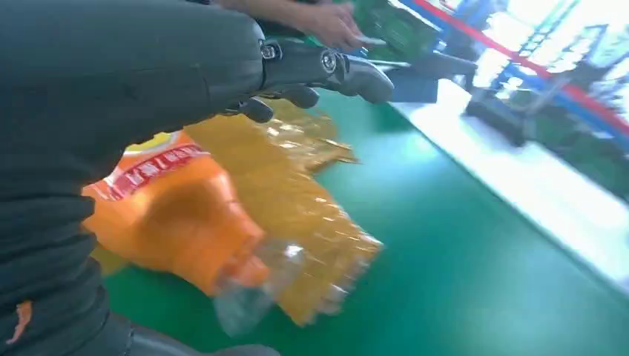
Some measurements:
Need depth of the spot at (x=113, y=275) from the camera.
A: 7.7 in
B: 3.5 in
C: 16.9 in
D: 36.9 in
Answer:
A
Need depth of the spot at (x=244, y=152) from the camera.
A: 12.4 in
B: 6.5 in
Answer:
A
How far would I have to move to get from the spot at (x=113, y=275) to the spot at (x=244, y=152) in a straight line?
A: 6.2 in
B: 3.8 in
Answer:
A
